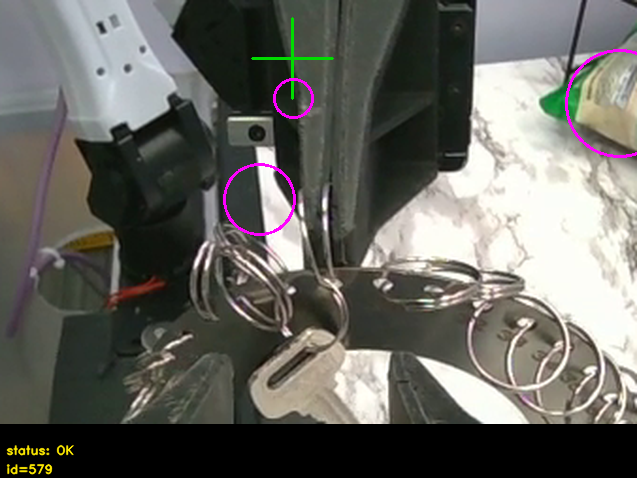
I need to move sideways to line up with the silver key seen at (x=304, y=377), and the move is 0.002 m to the left.
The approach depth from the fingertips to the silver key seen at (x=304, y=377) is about 0.011 m.
